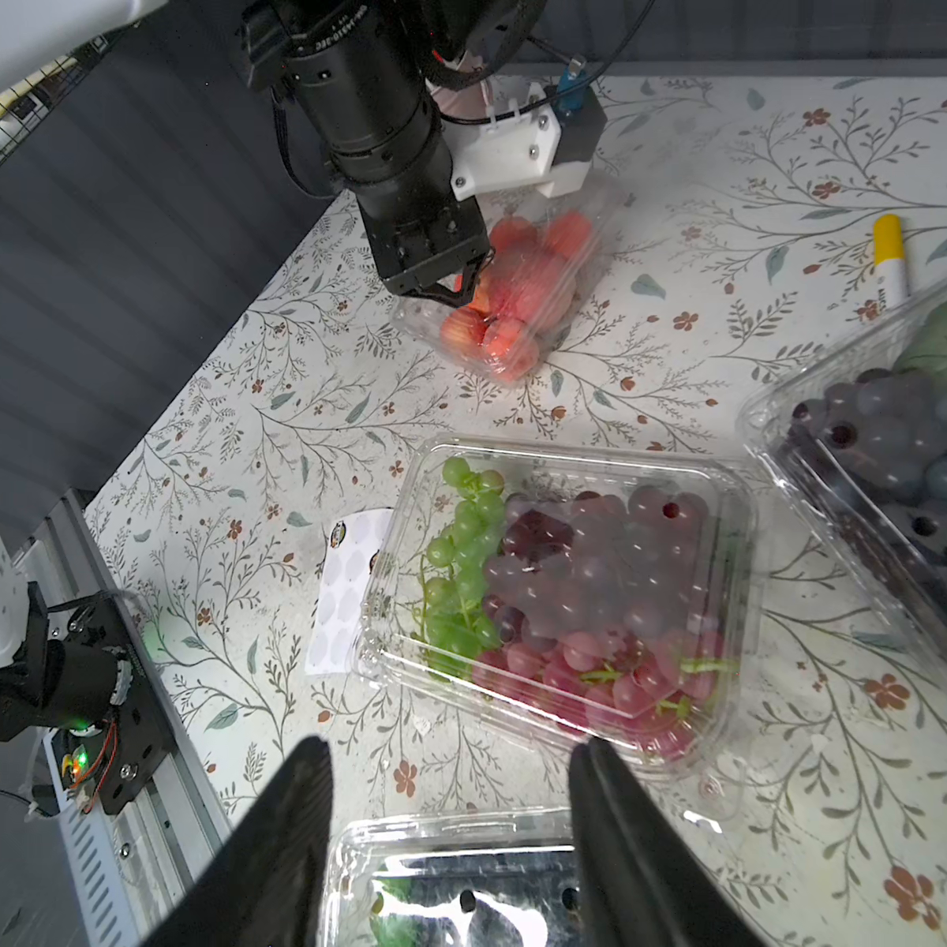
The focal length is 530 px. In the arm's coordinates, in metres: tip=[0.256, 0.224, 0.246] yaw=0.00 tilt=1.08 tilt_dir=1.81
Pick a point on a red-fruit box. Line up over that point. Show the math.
Red-fruit box: pixel (552, 234)
Where the gripper would land: (649, 807)
Gap right in the picture ≈ 0.000 m
Gap up in the picture ≈ 0.362 m
Picture right, in the arm's axes = (cos(yaw), sin(yaw)) = (cos(0.00), sin(0.00)) = (1.000, 0.000)
Picture up, in the arm's axes = (-sin(yaw), cos(yaw)) = (0.000, 1.000)
Move = gap right × picture right + gap up × picture up = 0.000 × (1.000, 0.000) + 0.362 × (0.000, 1.000) = (0.000, 0.362) m
Target = tip + move = (0.256, 0.224) + (0.000, 0.362) = (0.256, 0.586) m
Length of the move = √(0.000² + 0.362²) = 0.362 m
Lined up before moving (within 0.02 m)? 0.362 ≥ 0.02, so no
